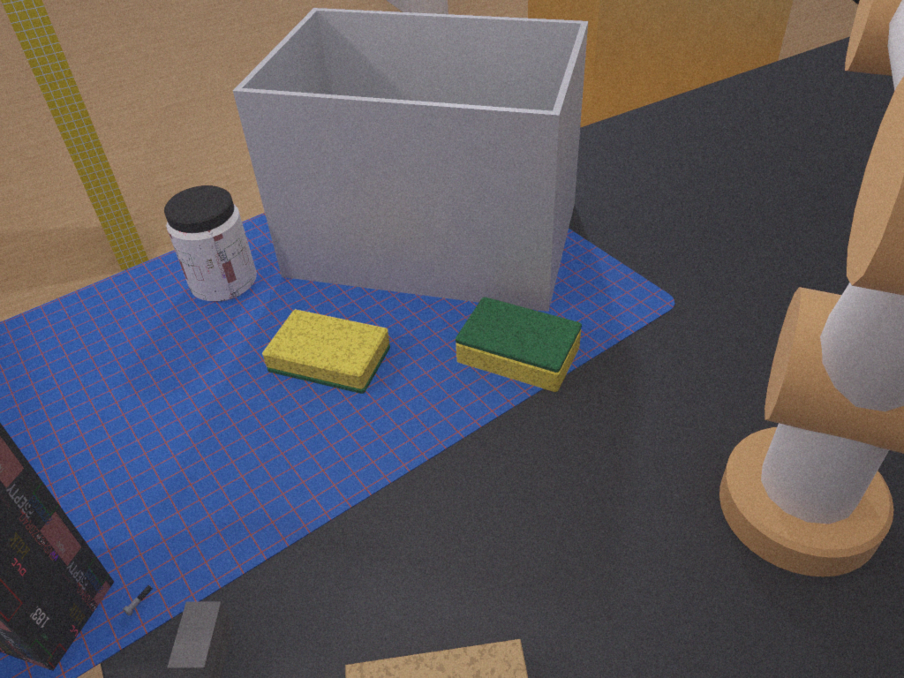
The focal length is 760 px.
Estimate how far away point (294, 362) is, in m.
0.715
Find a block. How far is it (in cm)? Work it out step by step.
Position in the image: (201, 641)
Opposite edges: (176, 634), (228, 646)
Size in pixels = √((228 - 176)² + (646 - 634)²) = 53 px
Physical size ≈ 3.9 cm
Depth = focal length × physical size / size in pixels = 760 × 3.9 / 53 = 55.9 cm
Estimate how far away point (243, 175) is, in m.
2.326
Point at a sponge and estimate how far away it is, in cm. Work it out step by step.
Position in the image: (327, 350)
Opposite edges: (274, 337), (380, 362)
Size in pixels = √((380 - 274)² + (362 - 337)²) = 109 px
Physical size ≈ 10.8 cm
Depth = focal length × physical size / size in pixels = 760 × 10.8 / 109 = 75.3 cm
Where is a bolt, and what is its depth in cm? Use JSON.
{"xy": [137, 600], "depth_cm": 56.7}
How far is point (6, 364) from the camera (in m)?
0.768
